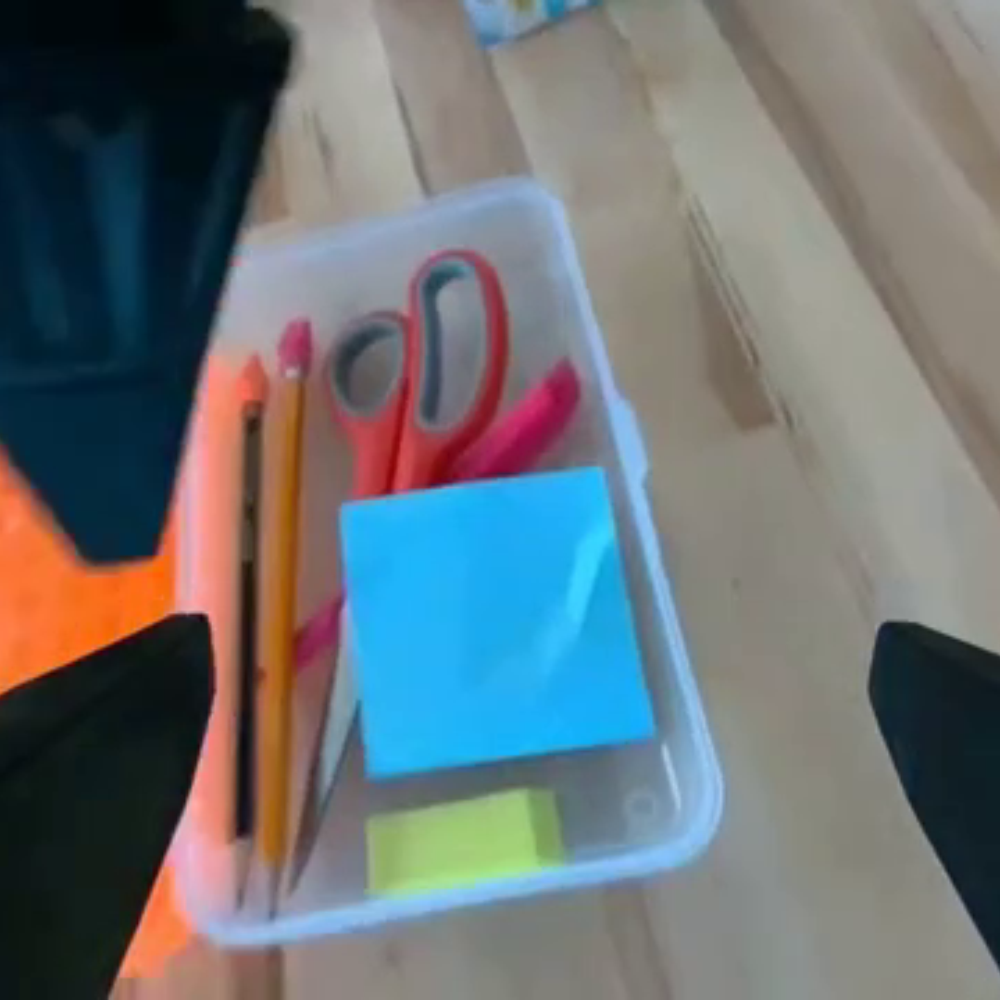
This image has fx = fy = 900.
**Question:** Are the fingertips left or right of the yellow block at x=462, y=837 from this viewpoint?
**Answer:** right

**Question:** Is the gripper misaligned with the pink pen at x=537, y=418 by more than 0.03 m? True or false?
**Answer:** false

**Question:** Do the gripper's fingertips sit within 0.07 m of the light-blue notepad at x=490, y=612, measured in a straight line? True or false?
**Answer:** false

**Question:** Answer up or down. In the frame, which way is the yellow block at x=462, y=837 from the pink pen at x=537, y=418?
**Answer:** down

